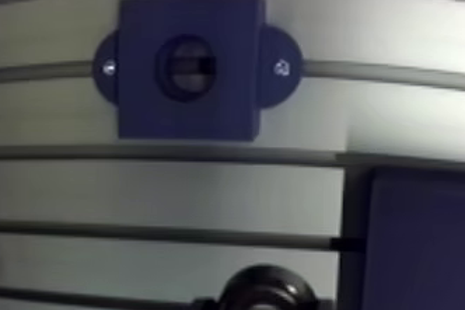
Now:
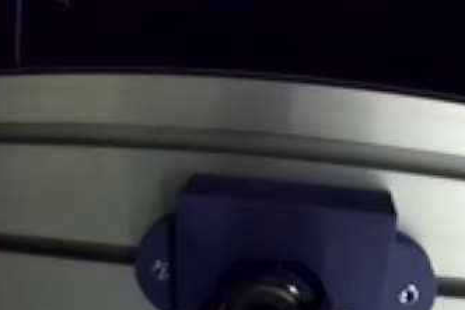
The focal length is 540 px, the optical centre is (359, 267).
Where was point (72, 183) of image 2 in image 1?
[56, 21]
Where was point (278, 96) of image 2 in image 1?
out of view
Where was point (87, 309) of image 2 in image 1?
[59, 117]
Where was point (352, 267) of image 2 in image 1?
[232, 36]
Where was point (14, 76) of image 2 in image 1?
out of view
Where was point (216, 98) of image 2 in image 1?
out of view
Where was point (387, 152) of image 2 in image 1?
out of view
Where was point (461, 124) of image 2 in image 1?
out of view
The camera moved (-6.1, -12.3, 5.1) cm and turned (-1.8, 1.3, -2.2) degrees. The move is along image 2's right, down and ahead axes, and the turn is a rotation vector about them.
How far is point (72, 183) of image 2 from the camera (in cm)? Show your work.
In image 1: (56, 21)
Lens distortion: too large to triangulate
Estimated depth ≈ 19.2 cm
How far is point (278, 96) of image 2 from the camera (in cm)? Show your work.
In image 1: out of view, so can't triangulate
Estimated depth ≈ 18.2 cm
